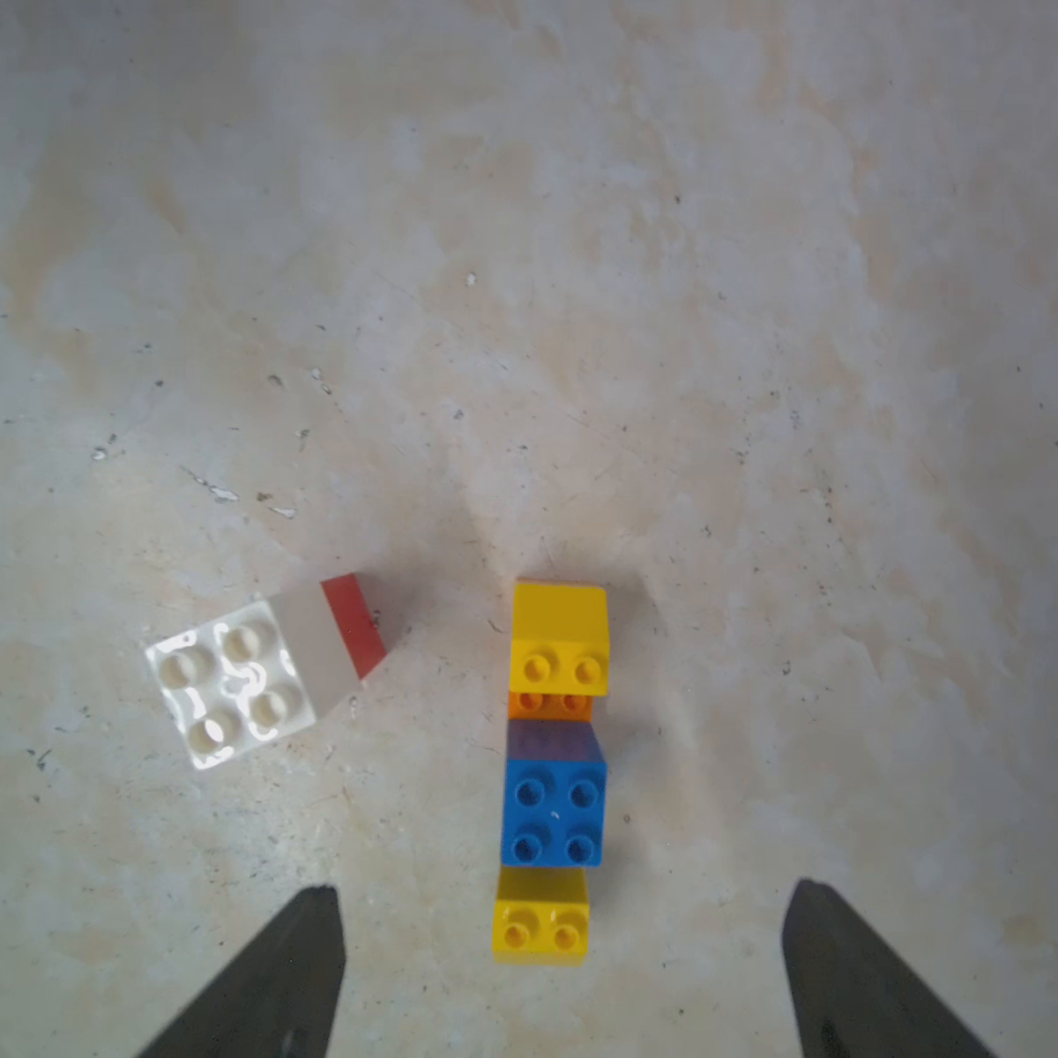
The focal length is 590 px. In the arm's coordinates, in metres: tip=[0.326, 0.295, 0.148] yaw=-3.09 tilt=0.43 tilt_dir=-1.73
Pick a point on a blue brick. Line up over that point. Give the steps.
Blue brick: pixel (555, 758)
Spot straight below the gripper: (540, 688)
Offset right in the picture ≈ 0.003 m
Offset up in the picture ≈ -0.012 m
Picture right, in the arm's axes = (cos(yaw), sin(yaw)) = (cos(-3.09), sin(-3.09)) = (-0.999, -0.052)
Picture up, in the arm's axes = (-sin(yaw), cos(yaw)) = (0.052, -0.999)
Move = offset right * picture right + offset up * picture up = 0.003 * (-0.999, -0.052) + (-0.012) * (0.052, -0.999) = (-0.004, 0.012) m
New position = tip + move = (0.326, 0.295) + (-0.004, 0.012) = (0.322, 0.307) m
Length of the move = sqrt((-0.004)^2 + 0.012^2) = 0.013 m
Lined up before the move (within 0.02 m)? 0.013 < 0.02, so yes
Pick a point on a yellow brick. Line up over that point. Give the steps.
Yellow brick: pixel (560, 626)
Spot straight below the gripper: (540, 688)
Offset right in the picture ≈ 0.005 m
Offset up in the picture ≈ 0.025 m
Picture right, in the arm's axes = (cos(yaw), sin(yaw)) = (cos(-3.09), sin(-3.09)) = (-0.999, -0.052)
Picture up, in the arm's axes = (-sin(yaw), cos(yaw)) = (0.052, -0.999)
Move = offset right * picture right + offset up * picture up = 0.005 * (-0.999, -0.052) + 0.025 * (0.052, -0.999) = (-0.004, -0.025) m
New position = tip + move = (0.326, 0.295) + (-0.004, -0.025) = (0.322, 0.270) m
Length of the move = sqrt((-0.004)^2 + (-0.025)^2) = 0.025 m
Lined up before the move (within 0.02 m)? 0.025 >= 0.02, so no
